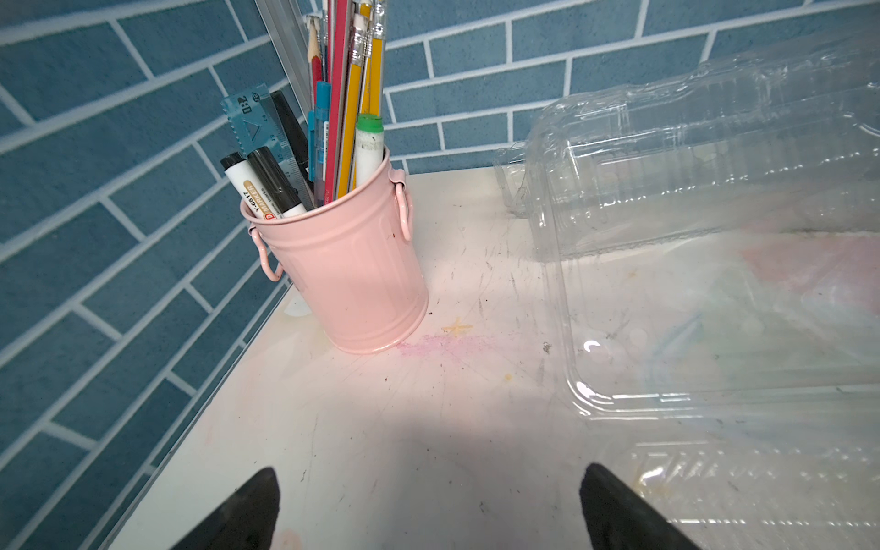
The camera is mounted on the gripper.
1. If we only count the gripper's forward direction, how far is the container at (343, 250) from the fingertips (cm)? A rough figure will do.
11
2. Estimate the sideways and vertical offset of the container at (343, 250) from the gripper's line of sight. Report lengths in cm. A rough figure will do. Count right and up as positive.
(-5, 3)
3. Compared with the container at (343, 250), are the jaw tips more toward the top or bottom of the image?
bottom
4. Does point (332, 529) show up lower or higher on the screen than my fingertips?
lower
